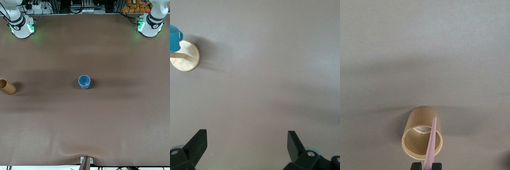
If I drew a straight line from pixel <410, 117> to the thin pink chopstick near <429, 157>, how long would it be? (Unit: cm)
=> About 30.5 cm
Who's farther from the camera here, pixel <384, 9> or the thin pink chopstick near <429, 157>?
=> Pixel <384, 9>
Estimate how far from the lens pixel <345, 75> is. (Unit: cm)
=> About 50.4 cm
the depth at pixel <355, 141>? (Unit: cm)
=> About 53.9 cm
